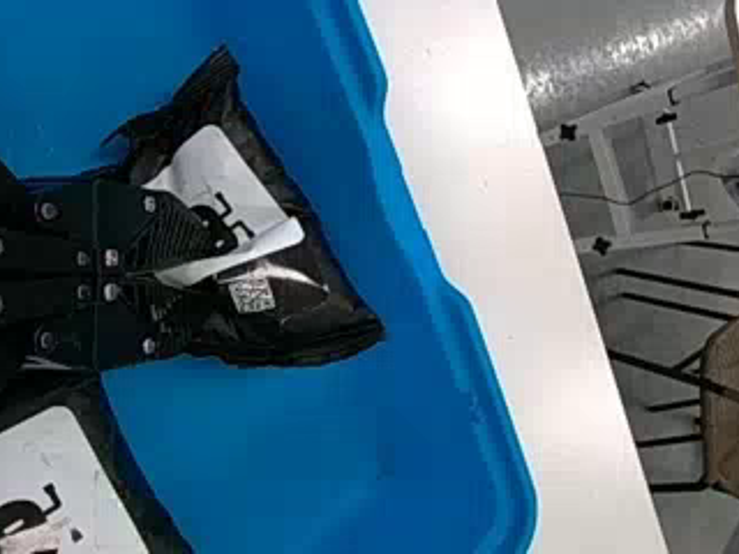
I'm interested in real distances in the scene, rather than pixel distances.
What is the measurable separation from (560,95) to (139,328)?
1775 mm

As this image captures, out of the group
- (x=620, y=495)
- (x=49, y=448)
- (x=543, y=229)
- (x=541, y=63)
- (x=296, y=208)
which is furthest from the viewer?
(x=541, y=63)

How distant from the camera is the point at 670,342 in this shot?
1977 millimetres

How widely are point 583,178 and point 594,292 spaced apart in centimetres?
38.8

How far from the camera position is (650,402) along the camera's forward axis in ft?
6.150

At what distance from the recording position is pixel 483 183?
0.323 meters

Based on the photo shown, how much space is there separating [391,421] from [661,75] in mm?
2331

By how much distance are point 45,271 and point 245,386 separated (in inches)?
4.64

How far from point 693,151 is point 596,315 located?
1.027 m

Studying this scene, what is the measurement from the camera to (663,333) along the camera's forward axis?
195.0cm

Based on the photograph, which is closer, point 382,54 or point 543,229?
point 382,54

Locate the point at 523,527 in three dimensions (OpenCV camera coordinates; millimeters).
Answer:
(68, 111, 220)

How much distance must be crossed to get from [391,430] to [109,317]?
0.157m

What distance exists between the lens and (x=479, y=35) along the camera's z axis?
324mm

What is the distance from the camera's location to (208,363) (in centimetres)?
21.8

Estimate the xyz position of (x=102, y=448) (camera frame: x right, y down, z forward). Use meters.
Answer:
(-0.096, 0.062, 0.178)

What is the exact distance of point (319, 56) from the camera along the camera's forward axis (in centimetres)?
18.5

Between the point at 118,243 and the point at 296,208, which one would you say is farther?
the point at 296,208

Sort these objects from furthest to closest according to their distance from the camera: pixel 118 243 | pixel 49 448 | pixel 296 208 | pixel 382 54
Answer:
pixel 382 54
pixel 296 208
pixel 49 448
pixel 118 243

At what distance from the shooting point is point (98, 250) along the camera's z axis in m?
0.138

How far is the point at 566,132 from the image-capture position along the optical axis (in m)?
1.103

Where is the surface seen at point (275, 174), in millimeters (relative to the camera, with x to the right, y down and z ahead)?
(-39, -42, 205)

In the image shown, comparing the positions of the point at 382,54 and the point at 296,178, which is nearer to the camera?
the point at 296,178
